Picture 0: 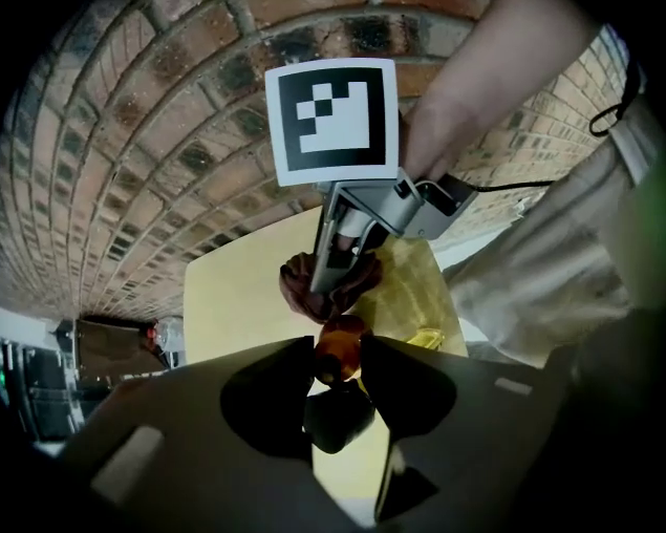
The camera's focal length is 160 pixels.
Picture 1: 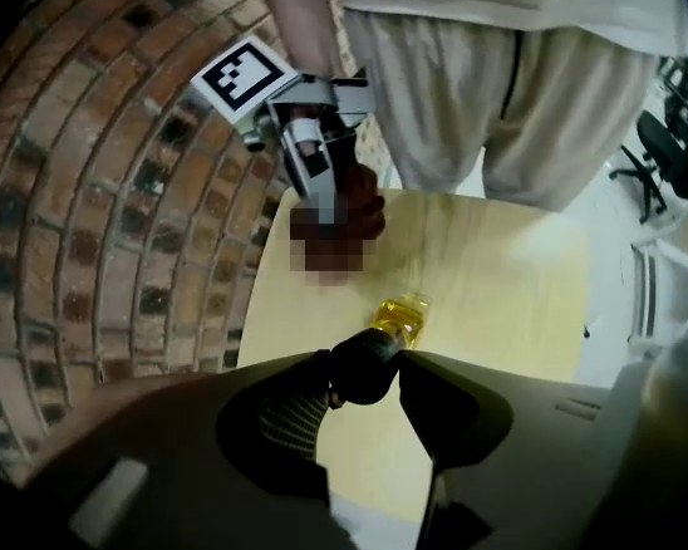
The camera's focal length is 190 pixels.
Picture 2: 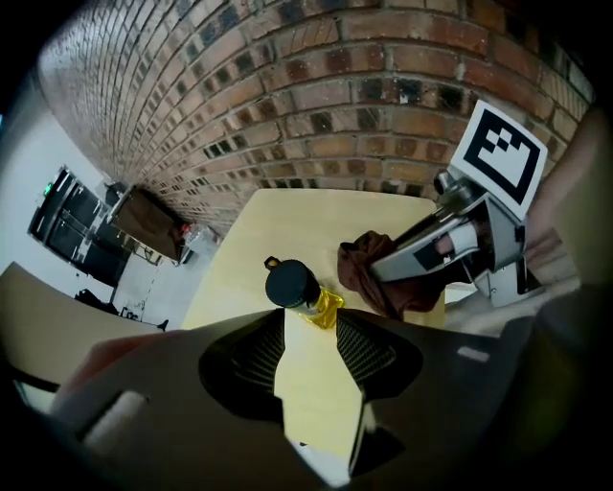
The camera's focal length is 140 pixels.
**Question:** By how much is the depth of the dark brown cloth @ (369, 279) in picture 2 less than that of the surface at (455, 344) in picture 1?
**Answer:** 86 millimetres.

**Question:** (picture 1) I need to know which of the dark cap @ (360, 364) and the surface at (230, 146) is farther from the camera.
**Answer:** The surface at (230, 146).

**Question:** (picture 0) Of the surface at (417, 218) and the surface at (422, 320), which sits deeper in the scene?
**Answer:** The surface at (422, 320).

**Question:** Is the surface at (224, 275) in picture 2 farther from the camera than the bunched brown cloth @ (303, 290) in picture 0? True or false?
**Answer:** True.

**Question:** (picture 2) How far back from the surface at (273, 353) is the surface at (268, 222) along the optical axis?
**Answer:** Around 353 millimetres.

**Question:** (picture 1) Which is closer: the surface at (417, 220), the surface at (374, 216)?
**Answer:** The surface at (374, 216).

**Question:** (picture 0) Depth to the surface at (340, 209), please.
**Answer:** Around 114 millimetres.

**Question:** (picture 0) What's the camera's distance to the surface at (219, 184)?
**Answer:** Around 209 millimetres.

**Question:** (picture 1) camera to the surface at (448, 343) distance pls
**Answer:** Around 239 millimetres.

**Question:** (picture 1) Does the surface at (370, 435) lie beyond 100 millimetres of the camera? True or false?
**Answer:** True.

